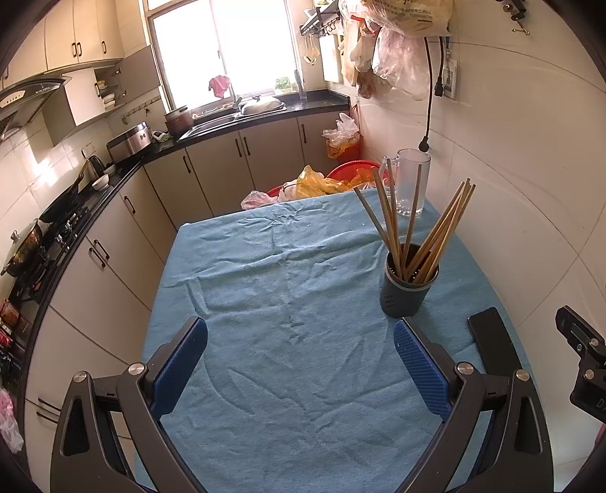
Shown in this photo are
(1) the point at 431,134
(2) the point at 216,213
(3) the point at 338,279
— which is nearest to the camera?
(3) the point at 338,279

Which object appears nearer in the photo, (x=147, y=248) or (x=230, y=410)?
(x=230, y=410)

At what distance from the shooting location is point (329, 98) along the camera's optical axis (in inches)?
55.49

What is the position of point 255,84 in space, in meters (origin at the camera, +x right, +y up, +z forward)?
(-0.375, 1.371, 1.513)

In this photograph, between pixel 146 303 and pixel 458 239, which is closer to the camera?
pixel 458 239

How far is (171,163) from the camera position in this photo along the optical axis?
1.31m

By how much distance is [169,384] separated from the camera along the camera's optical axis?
71mm

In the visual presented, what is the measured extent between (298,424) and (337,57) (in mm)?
1669

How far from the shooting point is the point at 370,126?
103.2cm

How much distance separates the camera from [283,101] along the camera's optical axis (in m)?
1.53

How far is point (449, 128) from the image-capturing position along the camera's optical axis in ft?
1.63

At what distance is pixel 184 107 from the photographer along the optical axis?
135.5 centimetres

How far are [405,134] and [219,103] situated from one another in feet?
5.24

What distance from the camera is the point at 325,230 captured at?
53.0cm

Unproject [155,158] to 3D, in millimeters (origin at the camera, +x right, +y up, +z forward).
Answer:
(-983, 637, 1257)

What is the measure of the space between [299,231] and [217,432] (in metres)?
0.44

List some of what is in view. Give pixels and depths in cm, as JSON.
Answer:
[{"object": "bare blue cloth", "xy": [280, 311], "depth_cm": 39.7}]

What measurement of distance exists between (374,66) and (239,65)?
1.46 m
